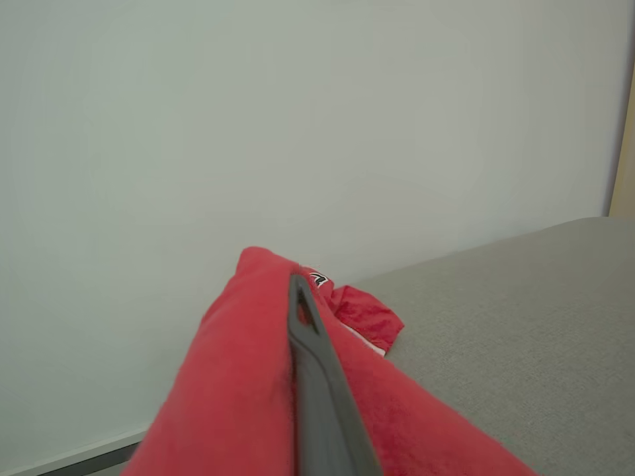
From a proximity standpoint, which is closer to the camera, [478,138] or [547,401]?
[547,401]

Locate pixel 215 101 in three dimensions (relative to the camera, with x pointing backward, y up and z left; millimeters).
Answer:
(-568, 239, 180)

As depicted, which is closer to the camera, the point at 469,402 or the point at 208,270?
the point at 469,402

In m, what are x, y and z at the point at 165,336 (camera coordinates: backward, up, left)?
(-0.609, -0.199, 0.308)

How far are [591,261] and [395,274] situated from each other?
313 millimetres

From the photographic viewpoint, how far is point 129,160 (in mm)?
528

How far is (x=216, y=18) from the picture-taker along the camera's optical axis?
0.54m

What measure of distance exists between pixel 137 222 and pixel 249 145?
247mm

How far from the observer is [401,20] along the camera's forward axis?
680 mm

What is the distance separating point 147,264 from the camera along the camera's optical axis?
0.57 m

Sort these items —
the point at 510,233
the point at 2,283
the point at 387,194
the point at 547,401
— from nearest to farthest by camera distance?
the point at 547,401, the point at 2,283, the point at 387,194, the point at 510,233

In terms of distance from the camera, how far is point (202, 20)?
0.54 m

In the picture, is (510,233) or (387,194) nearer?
(387,194)

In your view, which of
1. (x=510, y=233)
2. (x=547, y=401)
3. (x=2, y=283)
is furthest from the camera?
(x=510, y=233)

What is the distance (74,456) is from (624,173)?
161.6cm

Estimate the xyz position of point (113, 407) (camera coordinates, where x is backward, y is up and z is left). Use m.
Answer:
(-0.590, -0.346, 0.417)

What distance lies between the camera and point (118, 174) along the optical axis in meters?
0.52

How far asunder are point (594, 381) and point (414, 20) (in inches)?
27.29

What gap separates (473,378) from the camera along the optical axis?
32.8 cm

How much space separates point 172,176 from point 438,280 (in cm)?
49.3

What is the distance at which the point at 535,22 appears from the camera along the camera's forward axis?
0.82m

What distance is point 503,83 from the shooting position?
81.7 centimetres

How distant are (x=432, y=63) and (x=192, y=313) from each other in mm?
727
